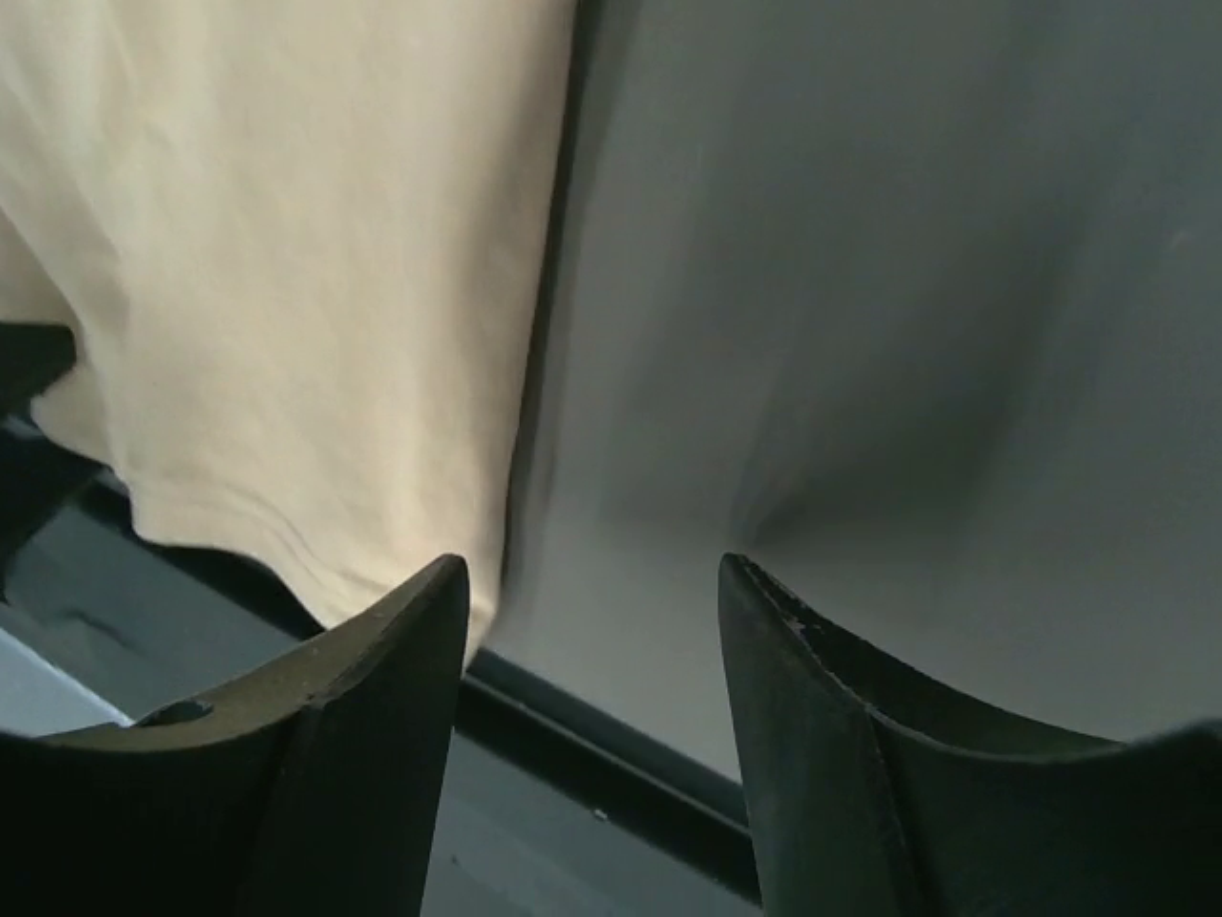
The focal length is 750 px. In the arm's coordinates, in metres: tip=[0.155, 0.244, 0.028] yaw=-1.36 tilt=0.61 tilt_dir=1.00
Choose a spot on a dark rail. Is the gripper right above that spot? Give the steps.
Dark rail: at (611, 736)
Going straight down, the gripper lands at: (634, 520)
Error right in the picture ≈ -0.008 m
Error up in the picture ≈ -0.074 m
Picture right, in the arm's axes = (cos(yaw), sin(yaw)) = (cos(-1.36), sin(-1.36)) = (0.209, -0.978)
Picture up, in the arm's axes = (-sin(yaw), cos(yaw)) = (0.978, 0.209)
Move = error right × picture right + error up × picture up = -0.008 × (0.209, -0.978) + (-0.074) × (0.978, 0.209) = (-0.074, -0.008) m
Target = tip + move = (0.155, 0.244) + (-0.074, -0.008) = (0.081, 0.236) m
Length of the move = √((-0.074)² + (-0.008)²) = 0.074 m
Lined up (within 0.02 m)? 0.074 ≥ 0.02, so no
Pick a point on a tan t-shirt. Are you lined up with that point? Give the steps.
Tan t-shirt: at (287, 249)
Going straight down, the gripper lands at: (634, 520)
Error right in the picture ≈ -0.087 m
Error up in the picture ≈ 0.051 m
Picture right, in the arm's axes = (cos(yaw), sin(yaw)) = (cos(-1.36), sin(-1.36)) = (0.209, -0.978)
Picture up, in the arm's axes = (-sin(yaw), cos(yaw)) = (0.978, 0.209)
Move = error right × picture right + error up × picture up = -0.087 × (0.209, -0.978) + 0.051 × (0.978, 0.209) = (0.032, 0.096) m
Target = tip + move = (0.155, 0.244) + (0.032, 0.096) = (0.187, 0.340) m
Length of the move = √(0.032² + 0.096²) = 0.101 m
Lined up (within 0.02 m)? 0.101 ≥ 0.02, so no
